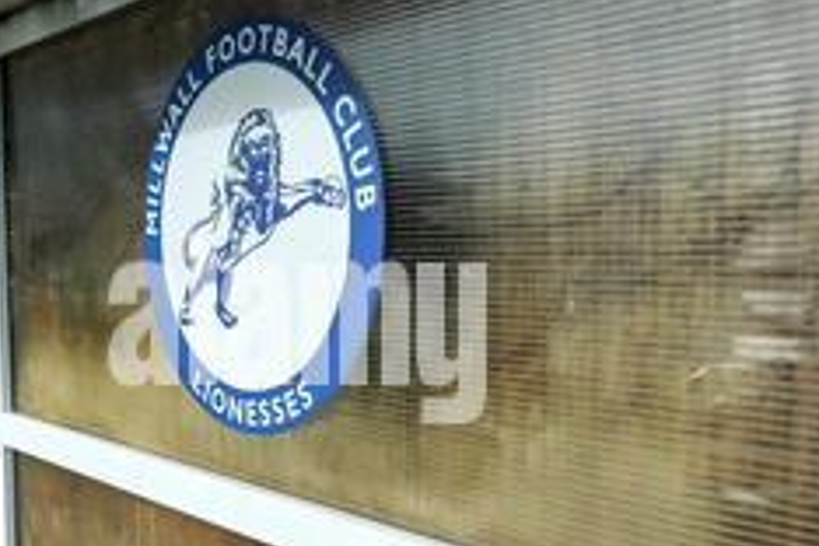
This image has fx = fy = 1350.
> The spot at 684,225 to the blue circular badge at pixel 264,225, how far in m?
Around 0.64 m.
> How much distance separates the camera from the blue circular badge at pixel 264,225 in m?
Close to 1.82 m.
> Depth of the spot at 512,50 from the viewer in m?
Its depth is about 1.50 m.
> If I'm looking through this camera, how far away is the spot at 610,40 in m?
Depth: 1.41 m.
